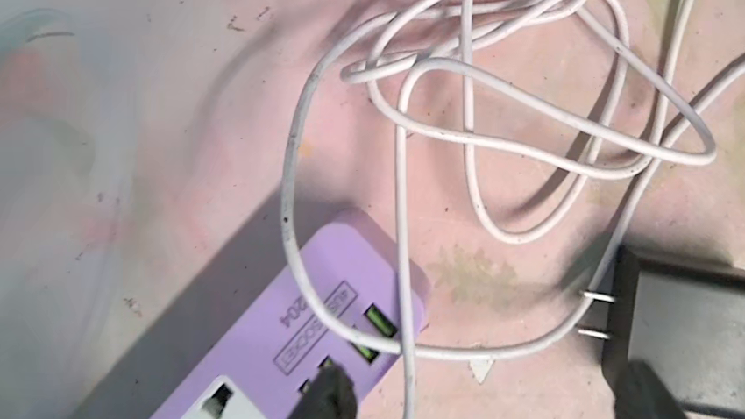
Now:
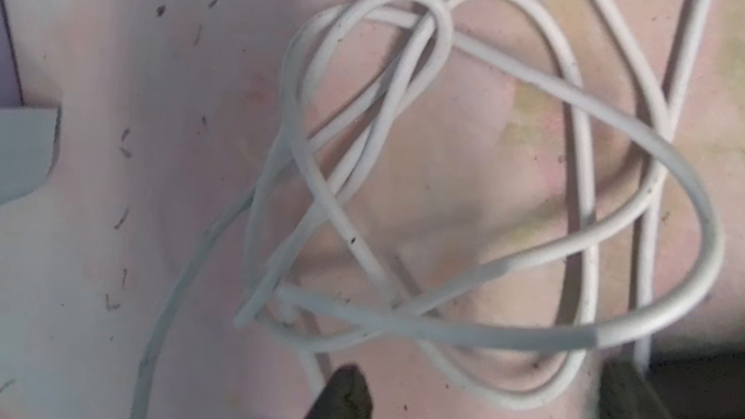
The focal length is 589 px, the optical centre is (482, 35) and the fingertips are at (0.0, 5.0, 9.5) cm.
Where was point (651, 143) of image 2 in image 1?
[688, 111]
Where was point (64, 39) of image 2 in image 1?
out of view
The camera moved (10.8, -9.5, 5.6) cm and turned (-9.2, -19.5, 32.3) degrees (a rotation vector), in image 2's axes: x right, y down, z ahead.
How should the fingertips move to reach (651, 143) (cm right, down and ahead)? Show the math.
Same point in image 1: (688, 111)
Lens distortion: small
Corrected for the turn = (688, 111) rotated by (9.2, 19.5, -32.3) degrees = (930, -187)
Shift in y = -187 - 143 = -330 px
Pixels from centre = -187 - 35 = -222 px
Depth = (focal length * move down - pixels from centre * move ahead) / shift = (589 * (-9.5) - (-222) * 5.6) / (-330) = (-5595.5 - (-1243.2)) / (-330) = -4352.3 / (-330) = 13.2 cm
Right of the camera ≈ 3.8 cm
Down from the camera ≈ 2.2 cm
From the fingertips = (right, down, depth) - fingertips = (3.8, 2.2, 13.2) - (0.0, 5.0, 9.5) = (3.8, -2.8, 3.7) cm
Between the fingers? no
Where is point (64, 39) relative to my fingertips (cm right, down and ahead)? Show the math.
Same point in image 1: out of view, so can't triangulate
Depth by eye ≈ 19.0 cm
Right of the camera = (x - centre x) * depth / focal length = (64 - 482) * 19.0 / 589 = -13.5 cm
Down from the camera = (y - centre y) * depth / focal length = (39 - 35) * 19.0 / 589 = 0.1 cm
From the fingertips = (right, down, depth) - fingertips = (-13.5, 0.1, 19.0) - (0.0, 5.0, 9.5) = (-13.5, -4.9, 9.5) cm
Between the fingers? no
